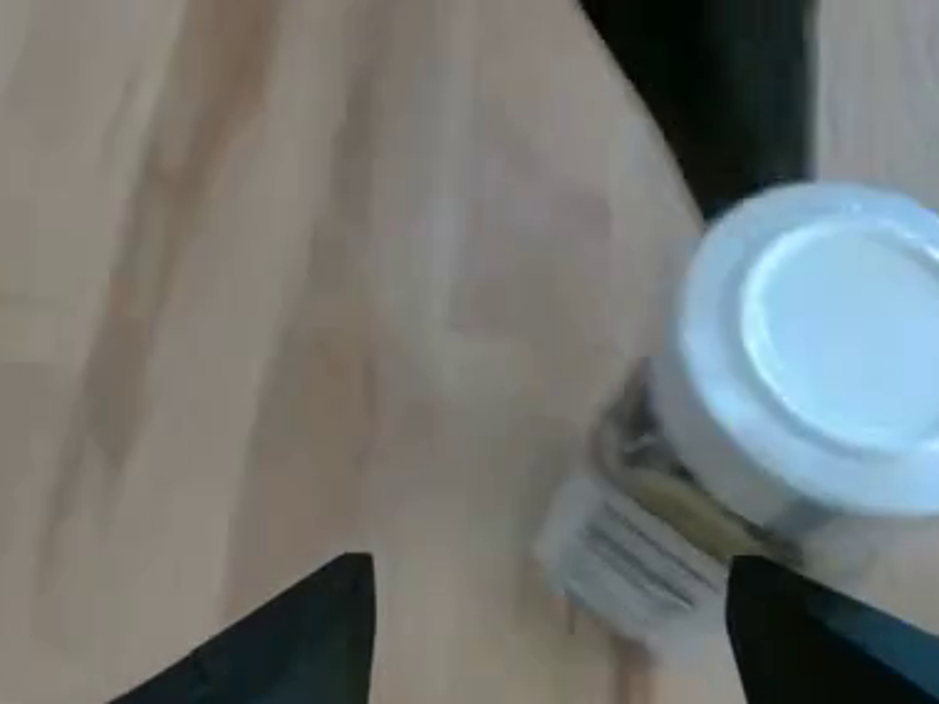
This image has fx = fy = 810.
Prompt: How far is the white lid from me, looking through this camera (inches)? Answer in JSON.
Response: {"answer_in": 3.7}

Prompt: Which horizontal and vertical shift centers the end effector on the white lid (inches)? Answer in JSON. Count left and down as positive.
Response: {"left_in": -1.3, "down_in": -1.3}

